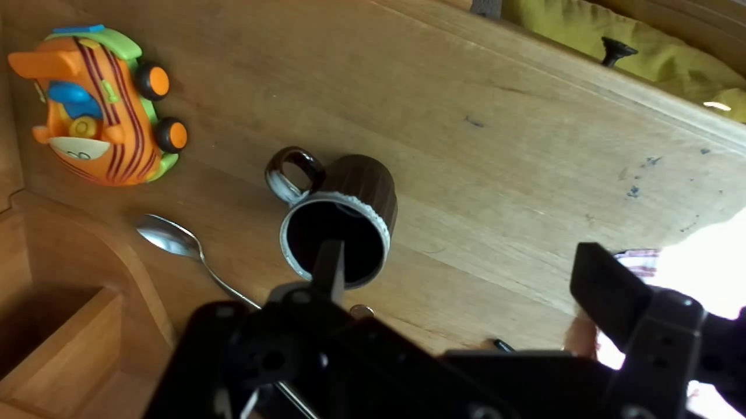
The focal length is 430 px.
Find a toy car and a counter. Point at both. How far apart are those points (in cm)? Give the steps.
Toy car: pixel (104, 113), depth ~ 31.1 cm
Counter: pixel (496, 191), depth ~ 33.9 cm
Gap in the image plane ~ 29.8 cm
Depth gap = 33.9 - 31.1 = 2.8 cm
Distance = sqrt(gap in the image plane**2 + depth gap**2) = sqrt(29.8**2 + 2.8**2) = 29.9 cm
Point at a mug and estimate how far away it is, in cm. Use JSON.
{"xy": [346, 221], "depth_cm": 31.4}
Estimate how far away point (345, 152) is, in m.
0.347
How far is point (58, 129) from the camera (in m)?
0.322
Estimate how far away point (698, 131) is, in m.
0.291
